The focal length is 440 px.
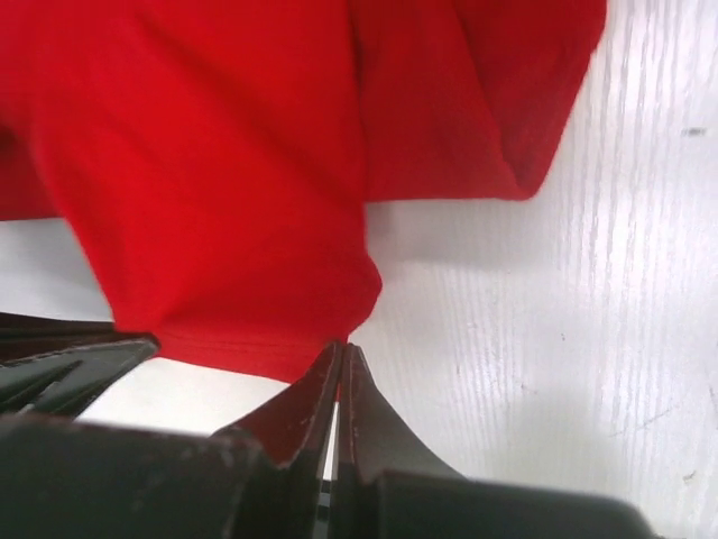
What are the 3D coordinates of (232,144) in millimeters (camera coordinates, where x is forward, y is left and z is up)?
(191, 56, 58)

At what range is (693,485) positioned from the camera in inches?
7.92

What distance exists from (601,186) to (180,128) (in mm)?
172

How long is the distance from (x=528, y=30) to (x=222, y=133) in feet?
0.413

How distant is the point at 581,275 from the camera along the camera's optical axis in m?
0.164

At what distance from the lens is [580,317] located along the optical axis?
173mm

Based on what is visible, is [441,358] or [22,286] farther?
[22,286]

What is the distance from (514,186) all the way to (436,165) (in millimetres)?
30

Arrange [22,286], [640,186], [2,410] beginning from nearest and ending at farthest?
[640,186], [2,410], [22,286]

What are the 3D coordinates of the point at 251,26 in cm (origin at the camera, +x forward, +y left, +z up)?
(16.2, 4.1, 9.3)

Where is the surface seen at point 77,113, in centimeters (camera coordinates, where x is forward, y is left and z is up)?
(20.7, 13.5, 7.7)

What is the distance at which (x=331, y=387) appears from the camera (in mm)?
105

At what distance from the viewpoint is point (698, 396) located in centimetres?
17.6

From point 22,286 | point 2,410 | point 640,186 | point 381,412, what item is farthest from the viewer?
point 22,286

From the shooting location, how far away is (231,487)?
0.035 meters

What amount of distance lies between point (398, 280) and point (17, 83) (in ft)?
0.651

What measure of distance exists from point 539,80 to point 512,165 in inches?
1.16

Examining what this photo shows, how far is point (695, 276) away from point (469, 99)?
100mm

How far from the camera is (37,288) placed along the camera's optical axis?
0.916 ft

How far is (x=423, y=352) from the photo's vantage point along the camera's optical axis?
8.15 inches

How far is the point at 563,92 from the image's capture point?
0.137 m

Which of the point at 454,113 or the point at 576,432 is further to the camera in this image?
the point at 576,432

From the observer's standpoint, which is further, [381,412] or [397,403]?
[397,403]
